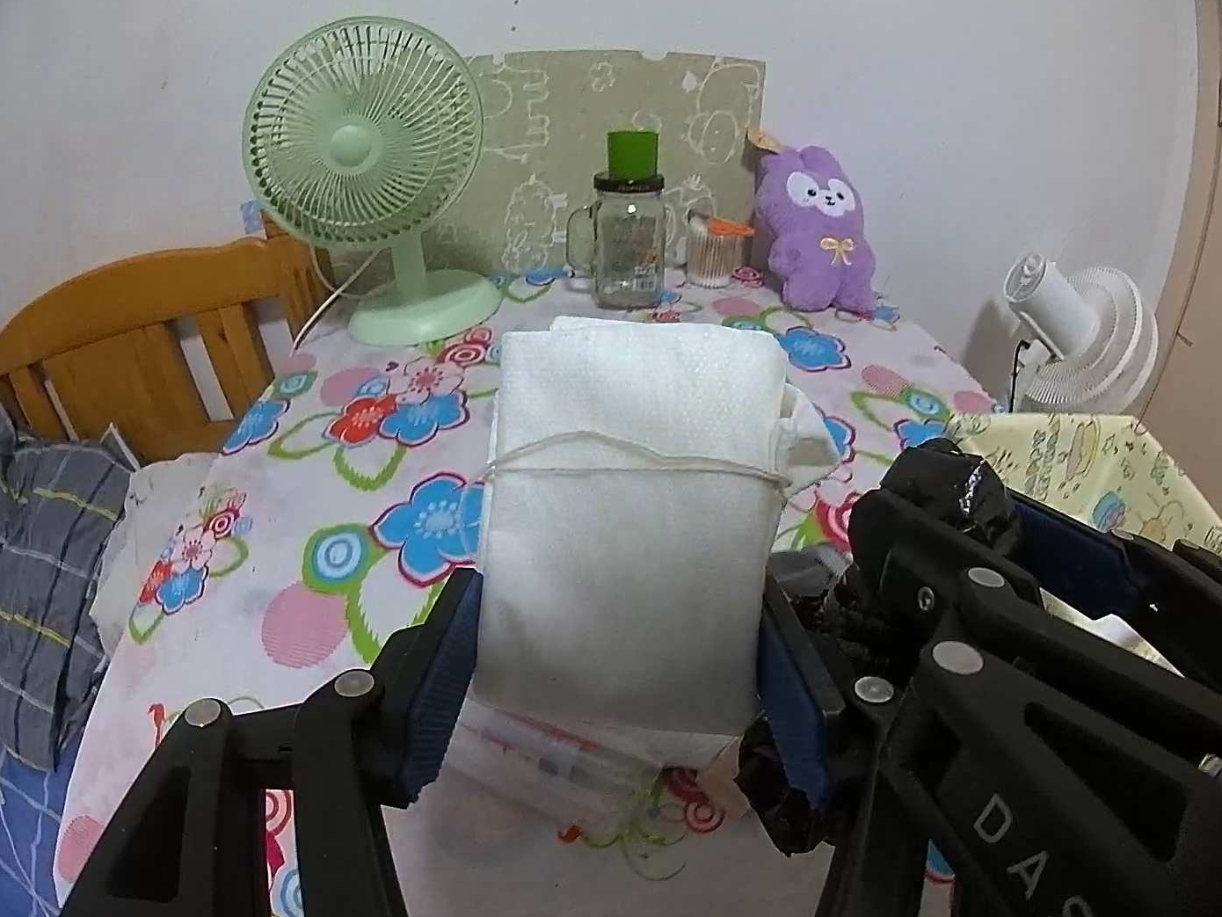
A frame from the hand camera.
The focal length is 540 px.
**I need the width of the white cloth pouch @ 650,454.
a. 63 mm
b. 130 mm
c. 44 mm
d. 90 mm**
a. 63 mm

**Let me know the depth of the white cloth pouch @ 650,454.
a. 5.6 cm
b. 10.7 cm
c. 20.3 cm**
b. 10.7 cm

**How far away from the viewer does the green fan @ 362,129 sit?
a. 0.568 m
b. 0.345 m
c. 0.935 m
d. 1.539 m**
b. 0.345 m

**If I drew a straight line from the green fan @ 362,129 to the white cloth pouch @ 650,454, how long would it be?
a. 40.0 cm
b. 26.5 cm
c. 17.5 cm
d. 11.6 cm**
a. 40.0 cm

